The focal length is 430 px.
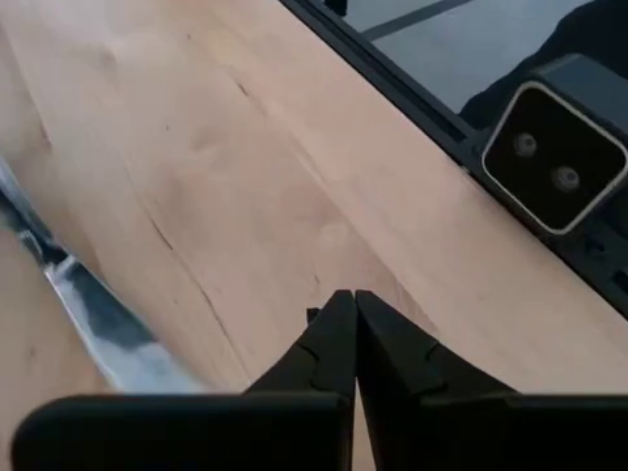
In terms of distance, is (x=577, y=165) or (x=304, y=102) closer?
(x=577, y=165)

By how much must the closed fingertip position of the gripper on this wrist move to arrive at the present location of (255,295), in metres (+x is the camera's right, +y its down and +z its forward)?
(-0.032, 0.001, 0.044)

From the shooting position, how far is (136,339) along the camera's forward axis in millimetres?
145

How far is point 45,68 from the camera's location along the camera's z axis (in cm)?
22.3

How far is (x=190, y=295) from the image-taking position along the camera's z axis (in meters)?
0.154

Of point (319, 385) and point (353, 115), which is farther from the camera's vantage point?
point (353, 115)

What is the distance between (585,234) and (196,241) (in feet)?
0.475

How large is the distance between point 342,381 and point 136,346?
10.6 centimetres

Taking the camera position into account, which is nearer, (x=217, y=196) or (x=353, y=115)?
(x=217, y=196)

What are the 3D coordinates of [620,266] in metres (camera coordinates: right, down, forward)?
(0.111, 0.011, 0.152)

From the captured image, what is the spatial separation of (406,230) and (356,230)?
0.76 inches

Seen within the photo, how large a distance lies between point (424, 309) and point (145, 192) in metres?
0.122

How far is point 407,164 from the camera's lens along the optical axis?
0.598 feet

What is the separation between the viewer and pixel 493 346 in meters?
0.141

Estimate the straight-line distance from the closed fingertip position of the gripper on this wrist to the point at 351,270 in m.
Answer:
0.048

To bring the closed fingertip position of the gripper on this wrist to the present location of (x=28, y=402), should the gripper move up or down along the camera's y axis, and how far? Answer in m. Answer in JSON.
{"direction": "down", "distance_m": 0.034}

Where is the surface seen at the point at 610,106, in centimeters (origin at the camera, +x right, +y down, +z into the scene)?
(9.1, -4.0, 12.9)

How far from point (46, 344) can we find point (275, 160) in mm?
111

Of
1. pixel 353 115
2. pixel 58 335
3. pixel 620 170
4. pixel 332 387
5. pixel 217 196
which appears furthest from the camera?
pixel 353 115

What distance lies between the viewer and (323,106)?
0.662ft

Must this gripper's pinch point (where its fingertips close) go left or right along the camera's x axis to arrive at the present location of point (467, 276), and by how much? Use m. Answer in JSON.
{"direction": "right", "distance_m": 0.046}

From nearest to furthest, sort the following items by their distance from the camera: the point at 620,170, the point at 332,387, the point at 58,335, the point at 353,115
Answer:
the point at 332,387 < the point at 620,170 < the point at 58,335 < the point at 353,115

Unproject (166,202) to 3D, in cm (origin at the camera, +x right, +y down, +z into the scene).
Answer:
(-6.1, -1.4, 17.6)

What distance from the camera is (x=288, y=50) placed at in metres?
0.224

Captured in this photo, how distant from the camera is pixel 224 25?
0.779 feet

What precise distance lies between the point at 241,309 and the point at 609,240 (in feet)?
0.452

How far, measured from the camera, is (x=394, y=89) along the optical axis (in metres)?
0.205
